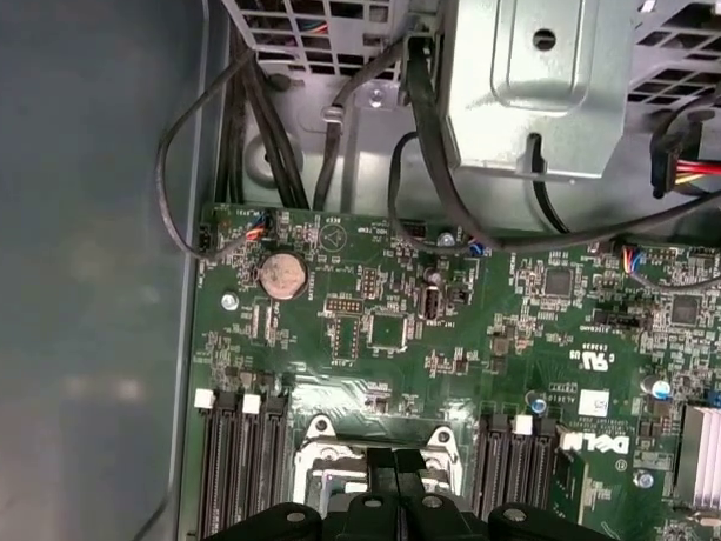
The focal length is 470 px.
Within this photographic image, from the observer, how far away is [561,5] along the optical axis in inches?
4.86

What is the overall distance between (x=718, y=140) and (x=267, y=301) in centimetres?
22.1

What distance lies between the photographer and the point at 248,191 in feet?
0.74

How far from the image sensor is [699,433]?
0.20m

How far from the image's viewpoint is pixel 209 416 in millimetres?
201

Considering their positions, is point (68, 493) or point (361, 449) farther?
point (361, 449)

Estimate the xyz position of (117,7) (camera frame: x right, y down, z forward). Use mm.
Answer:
(-71, -77, 135)

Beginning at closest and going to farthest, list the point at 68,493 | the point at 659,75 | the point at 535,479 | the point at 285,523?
the point at 285,523
the point at 68,493
the point at 659,75
the point at 535,479

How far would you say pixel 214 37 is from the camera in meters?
0.20

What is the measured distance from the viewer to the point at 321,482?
0.690 feet

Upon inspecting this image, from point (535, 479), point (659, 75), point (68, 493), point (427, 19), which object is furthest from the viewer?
point (535, 479)

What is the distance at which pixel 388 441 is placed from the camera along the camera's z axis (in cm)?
21.2

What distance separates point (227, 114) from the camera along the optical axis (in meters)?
0.22

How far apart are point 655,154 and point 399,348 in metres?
0.13

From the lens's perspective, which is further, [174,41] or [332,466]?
[332,466]

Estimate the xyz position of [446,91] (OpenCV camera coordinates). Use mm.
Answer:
(24, -50, 128)

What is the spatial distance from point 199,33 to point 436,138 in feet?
0.41

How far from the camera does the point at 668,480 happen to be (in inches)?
8.28

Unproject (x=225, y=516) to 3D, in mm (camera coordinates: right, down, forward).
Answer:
(-62, 113, 212)

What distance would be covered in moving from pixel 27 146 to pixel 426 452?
182mm

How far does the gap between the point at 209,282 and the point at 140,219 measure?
57 mm

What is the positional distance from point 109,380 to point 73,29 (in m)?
0.10

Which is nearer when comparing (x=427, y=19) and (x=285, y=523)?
(x=285, y=523)
